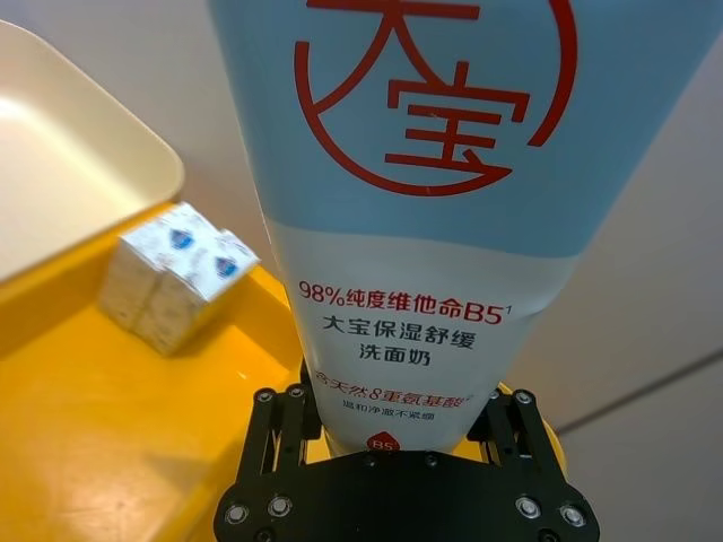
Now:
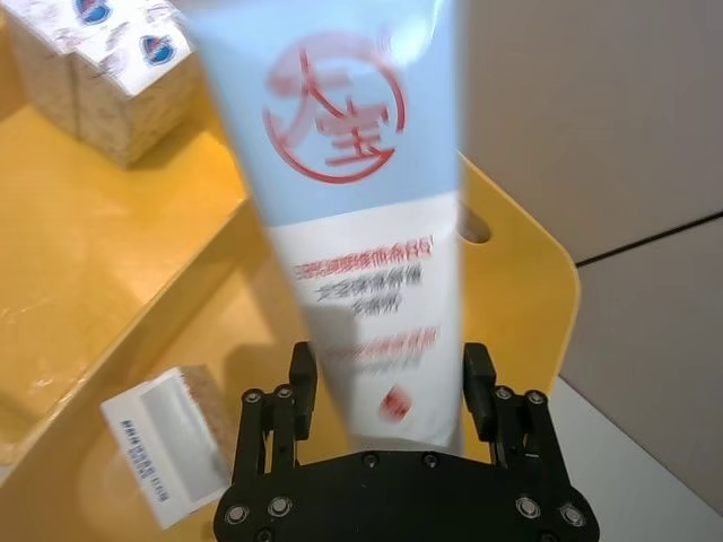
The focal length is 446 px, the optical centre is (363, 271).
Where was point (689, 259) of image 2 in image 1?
[642, 422]
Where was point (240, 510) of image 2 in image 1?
on the gripper
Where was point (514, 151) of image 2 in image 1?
hidden
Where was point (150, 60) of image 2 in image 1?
[221, 274]
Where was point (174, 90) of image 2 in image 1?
[227, 295]
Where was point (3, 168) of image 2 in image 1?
[63, 357]
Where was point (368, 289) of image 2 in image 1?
moved
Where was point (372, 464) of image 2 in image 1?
on the gripper
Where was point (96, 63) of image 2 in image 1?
[182, 277]
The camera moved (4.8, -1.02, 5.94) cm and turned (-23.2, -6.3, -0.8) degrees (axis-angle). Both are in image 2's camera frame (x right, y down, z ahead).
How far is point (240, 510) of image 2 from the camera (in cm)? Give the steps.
In image 1: it moves with the camera, so can't triangulate
Depth ≈ 10.8 cm
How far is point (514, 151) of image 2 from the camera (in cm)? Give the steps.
In image 1: hidden, so can't triangulate
Depth ≈ 26.5 cm
